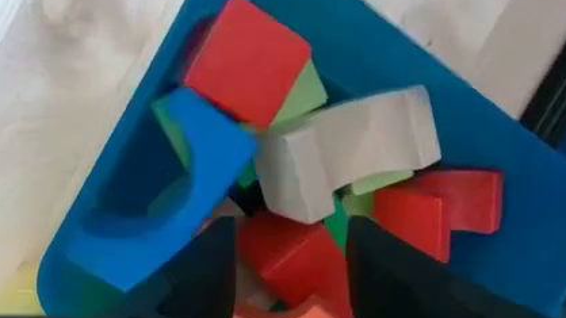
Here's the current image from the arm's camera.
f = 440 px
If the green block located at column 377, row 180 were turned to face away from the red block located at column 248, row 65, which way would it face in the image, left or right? right
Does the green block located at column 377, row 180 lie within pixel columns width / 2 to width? yes
